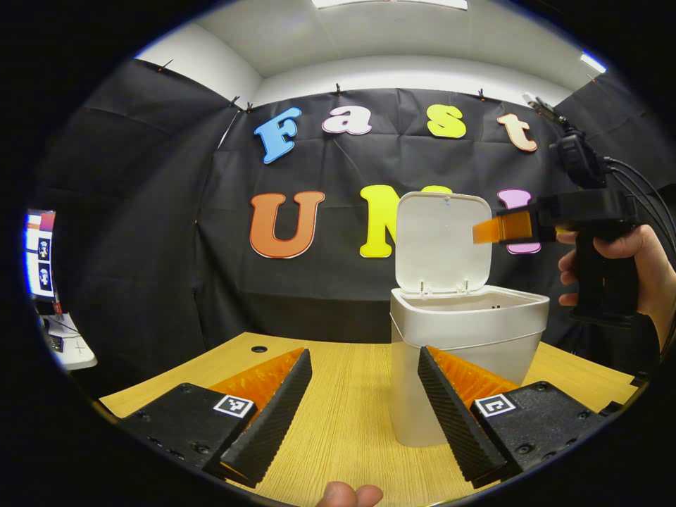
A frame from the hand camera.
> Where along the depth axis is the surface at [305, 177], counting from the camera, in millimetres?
809 millimetres.
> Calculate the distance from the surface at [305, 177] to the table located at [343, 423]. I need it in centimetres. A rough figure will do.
85 centimetres.
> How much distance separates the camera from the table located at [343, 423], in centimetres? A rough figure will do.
28 centimetres.
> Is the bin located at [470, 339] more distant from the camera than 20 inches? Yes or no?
No.
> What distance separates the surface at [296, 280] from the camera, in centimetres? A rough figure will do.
73 centimetres.
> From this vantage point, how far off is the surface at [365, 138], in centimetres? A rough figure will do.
79 centimetres.
